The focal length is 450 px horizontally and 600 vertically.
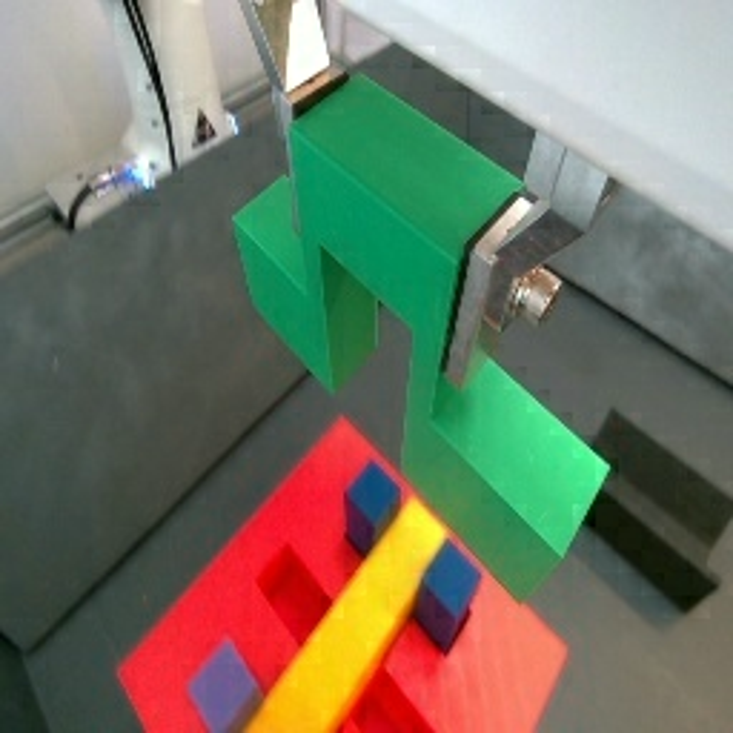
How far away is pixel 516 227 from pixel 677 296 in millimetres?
551

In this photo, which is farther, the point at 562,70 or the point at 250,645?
the point at 250,645

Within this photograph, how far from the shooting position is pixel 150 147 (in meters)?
0.563

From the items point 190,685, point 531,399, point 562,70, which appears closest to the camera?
point 562,70

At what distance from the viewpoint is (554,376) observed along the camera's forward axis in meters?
0.519

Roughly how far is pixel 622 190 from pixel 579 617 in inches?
15.90

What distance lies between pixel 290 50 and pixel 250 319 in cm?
35.4

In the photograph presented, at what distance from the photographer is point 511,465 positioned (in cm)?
15.2

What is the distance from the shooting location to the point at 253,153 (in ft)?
1.567

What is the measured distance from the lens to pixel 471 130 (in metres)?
0.666

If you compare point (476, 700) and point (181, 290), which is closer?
point (476, 700)

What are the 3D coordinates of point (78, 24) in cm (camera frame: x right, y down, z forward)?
(-41.6, -38.6, 66.2)

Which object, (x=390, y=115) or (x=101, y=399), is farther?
(x=101, y=399)

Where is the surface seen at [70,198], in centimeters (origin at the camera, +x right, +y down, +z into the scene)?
(-42.6, -19.0, 65.7)

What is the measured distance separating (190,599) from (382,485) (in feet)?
0.527

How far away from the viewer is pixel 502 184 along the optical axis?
125 mm

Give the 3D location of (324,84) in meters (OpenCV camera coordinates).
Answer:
(-0.011, -0.069, 0.144)

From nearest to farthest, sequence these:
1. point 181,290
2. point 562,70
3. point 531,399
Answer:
1. point 562,70
2. point 531,399
3. point 181,290

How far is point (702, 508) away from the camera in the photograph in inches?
16.16

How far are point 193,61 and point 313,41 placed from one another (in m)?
0.448

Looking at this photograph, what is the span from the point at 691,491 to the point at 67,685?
22.03 inches

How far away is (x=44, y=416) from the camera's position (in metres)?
0.372

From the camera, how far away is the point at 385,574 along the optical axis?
32.1 centimetres
